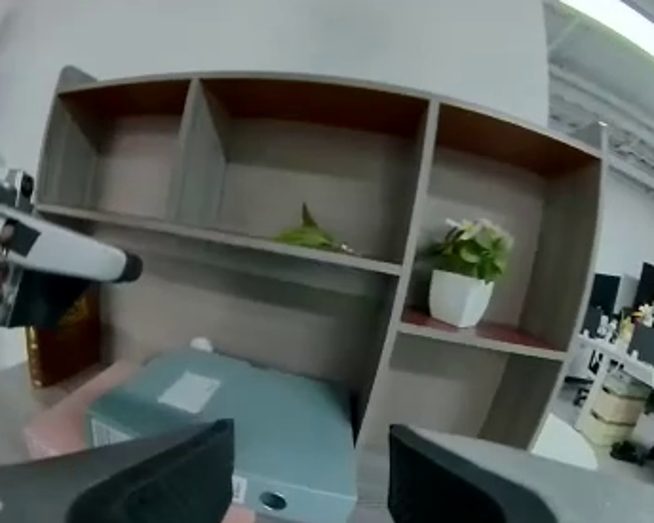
What depth does the camera see the surface at (x=550, y=314) at? ~36.6 cm
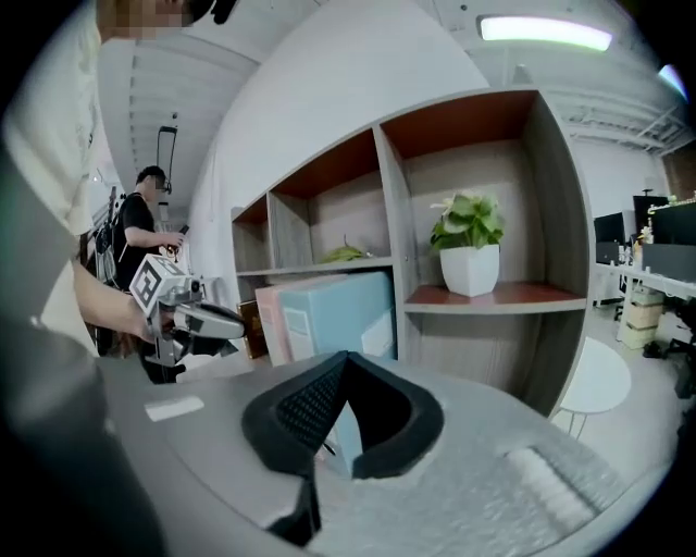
What depth does the camera see the surface at (x=222, y=286) at? ~121.9 cm
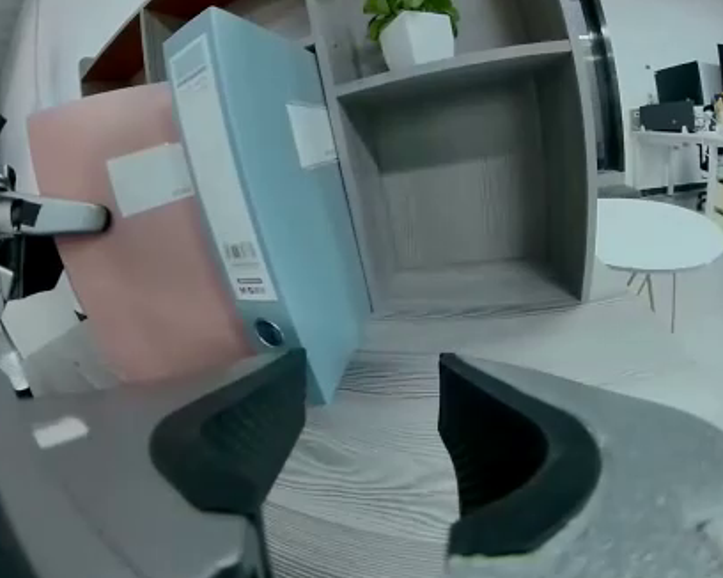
What depth does the camera see the surface at (x=569, y=291) at? ~28.7 cm
